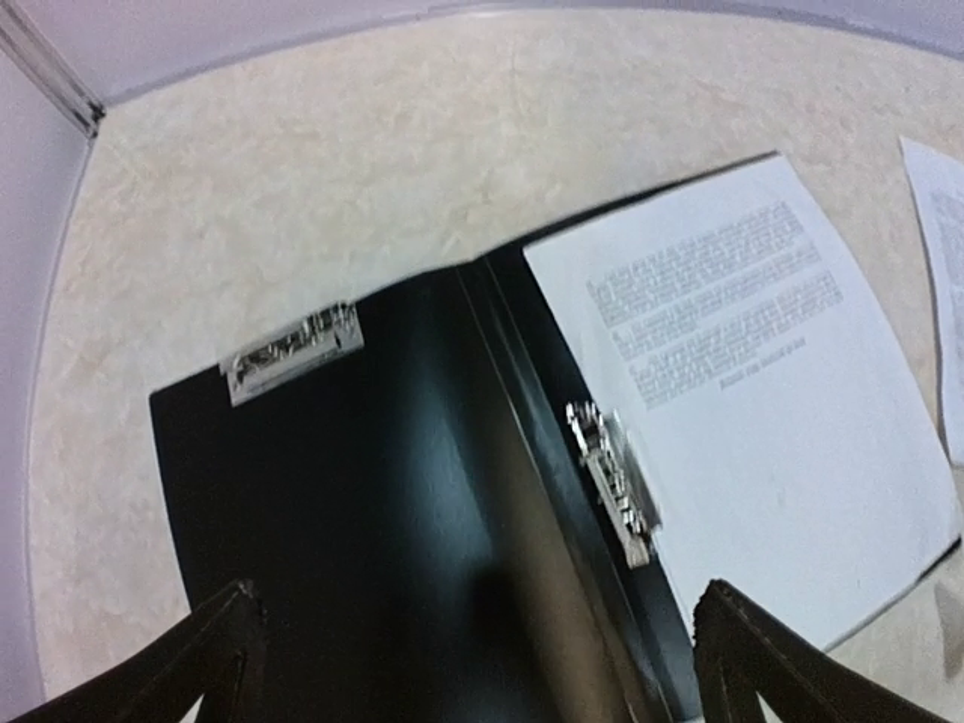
If we keep only the pixel columns to the right of the black folder near (380, 490)'s center, is the metal clip near (610, 463)'s center kept?
Yes.

Suppose the picture is mirrored left-to-right. Is the metal clip near (610, 463) then to the right or left of the black folder near (380, 490)?
Left.

